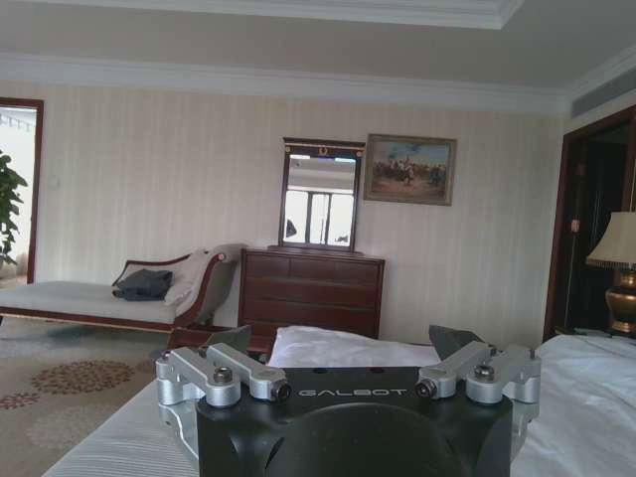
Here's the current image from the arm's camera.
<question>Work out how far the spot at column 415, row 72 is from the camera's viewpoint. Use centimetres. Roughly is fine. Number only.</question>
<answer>331</answer>
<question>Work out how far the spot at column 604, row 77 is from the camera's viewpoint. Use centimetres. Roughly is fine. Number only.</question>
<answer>299</answer>
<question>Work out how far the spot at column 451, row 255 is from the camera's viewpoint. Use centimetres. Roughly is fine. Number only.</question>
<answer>358</answer>
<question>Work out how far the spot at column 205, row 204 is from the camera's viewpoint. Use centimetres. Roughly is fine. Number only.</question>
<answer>363</answer>
